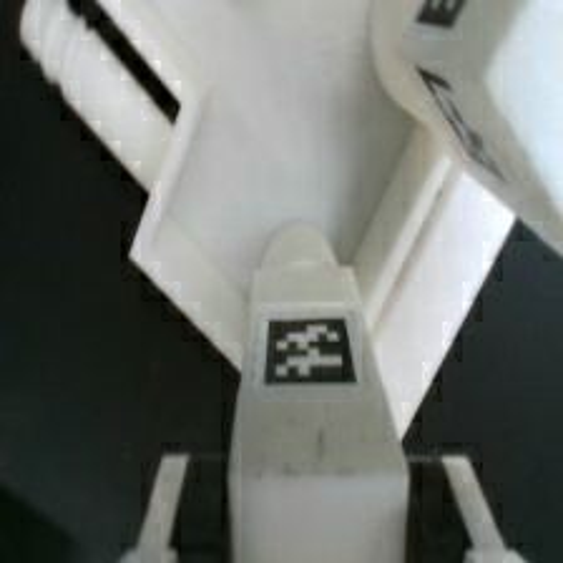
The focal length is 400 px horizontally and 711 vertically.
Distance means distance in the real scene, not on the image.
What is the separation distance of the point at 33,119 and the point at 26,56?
1.2 centimetres

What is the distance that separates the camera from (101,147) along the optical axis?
0.459ft

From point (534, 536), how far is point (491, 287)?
77 millimetres

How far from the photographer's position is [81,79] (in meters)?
0.119

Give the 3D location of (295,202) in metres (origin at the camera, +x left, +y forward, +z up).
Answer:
(-0.004, 0.144, 0.015)

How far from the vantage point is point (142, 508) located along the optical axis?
0.171 metres

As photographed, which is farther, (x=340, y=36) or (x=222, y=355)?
(x=222, y=355)

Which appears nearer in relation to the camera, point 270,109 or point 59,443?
point 270,109

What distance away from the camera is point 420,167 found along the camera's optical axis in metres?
0.126

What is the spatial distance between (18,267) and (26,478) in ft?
0.175

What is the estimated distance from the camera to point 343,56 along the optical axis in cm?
13.5

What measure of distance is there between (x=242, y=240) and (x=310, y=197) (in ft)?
0.087

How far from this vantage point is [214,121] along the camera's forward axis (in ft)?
0.452

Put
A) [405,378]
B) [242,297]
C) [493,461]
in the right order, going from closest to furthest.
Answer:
[405,378] → [242,297] → [493,461]

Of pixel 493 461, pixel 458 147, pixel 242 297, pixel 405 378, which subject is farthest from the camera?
pixel 493 461

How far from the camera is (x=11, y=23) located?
131 millimetres

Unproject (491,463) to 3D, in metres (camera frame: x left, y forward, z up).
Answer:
(-0.089, 0.173, -0.046)

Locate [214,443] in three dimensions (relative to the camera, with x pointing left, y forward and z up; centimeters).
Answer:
(2.9, 16.5, -3.9)

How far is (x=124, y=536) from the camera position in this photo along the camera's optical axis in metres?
0.173

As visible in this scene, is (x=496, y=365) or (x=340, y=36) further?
(x=496, y=365)

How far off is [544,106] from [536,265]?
0.118 m

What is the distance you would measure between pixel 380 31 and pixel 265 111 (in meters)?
0.042

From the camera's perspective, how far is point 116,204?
0.144 m
